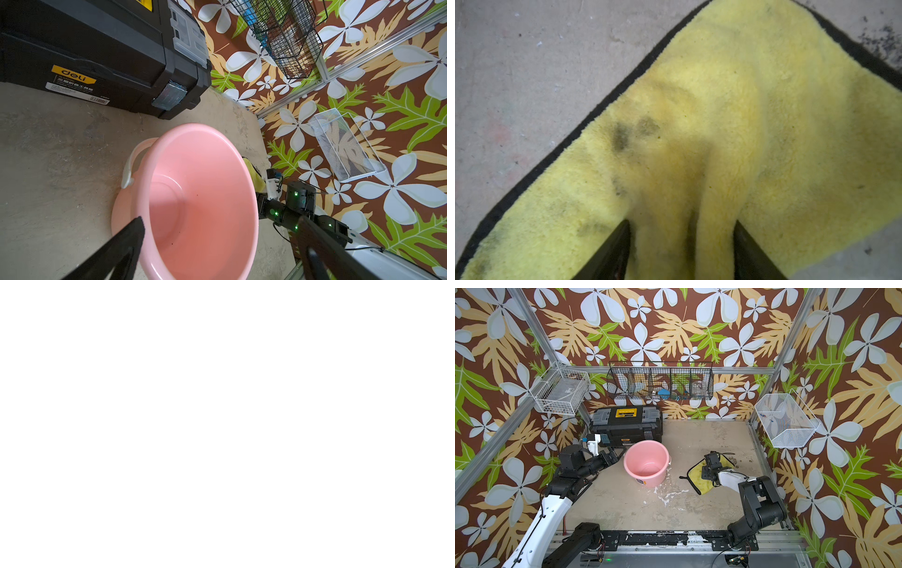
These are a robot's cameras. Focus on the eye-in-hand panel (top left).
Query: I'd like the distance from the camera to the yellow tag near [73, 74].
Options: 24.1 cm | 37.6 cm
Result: 24.1 cm
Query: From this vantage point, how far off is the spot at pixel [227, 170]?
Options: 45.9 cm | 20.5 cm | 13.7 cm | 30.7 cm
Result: 30.7 cm
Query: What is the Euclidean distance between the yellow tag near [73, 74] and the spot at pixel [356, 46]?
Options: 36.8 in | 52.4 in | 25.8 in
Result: 36.8 in
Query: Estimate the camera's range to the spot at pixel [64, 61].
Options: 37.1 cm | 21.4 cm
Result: 21.4 cm
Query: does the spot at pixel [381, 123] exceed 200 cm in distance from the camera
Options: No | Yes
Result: No
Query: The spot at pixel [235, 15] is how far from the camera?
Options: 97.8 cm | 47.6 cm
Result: 47.6 cm
